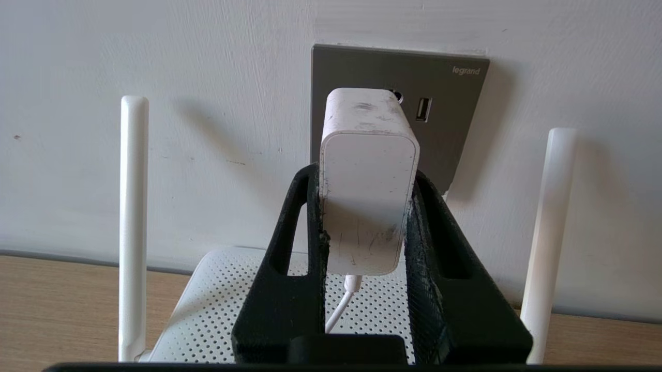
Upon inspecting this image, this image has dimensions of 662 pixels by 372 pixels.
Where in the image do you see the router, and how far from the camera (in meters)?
(217, 309), 0.213 meters

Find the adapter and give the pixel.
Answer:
(368, 181)

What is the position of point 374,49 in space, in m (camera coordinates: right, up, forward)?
(0.020, 0.068, 0.161)

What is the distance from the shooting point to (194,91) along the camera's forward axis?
0.185m

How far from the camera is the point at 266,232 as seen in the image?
0.239 metres

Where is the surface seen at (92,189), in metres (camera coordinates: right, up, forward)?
(-0.163, 0.000, 0.226)

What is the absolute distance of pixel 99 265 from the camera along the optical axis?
0.269 m

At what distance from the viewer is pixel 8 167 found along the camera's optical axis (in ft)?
0.723

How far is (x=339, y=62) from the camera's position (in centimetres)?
16.3

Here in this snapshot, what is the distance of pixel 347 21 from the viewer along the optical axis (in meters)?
0.164

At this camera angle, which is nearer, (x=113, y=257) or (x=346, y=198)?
(x=346, y=198)

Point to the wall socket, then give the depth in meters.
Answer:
[454,109], 0.173 meters

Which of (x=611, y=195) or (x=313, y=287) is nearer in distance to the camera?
(x=313, y=287)

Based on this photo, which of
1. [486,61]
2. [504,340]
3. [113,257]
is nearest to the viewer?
[504,340]

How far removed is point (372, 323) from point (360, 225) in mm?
132

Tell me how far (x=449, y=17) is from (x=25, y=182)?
0.936ft

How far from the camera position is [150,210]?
234mm

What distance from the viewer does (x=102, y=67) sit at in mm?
182

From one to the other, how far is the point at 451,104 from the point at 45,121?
9.32 inches

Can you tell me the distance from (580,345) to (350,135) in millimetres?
292
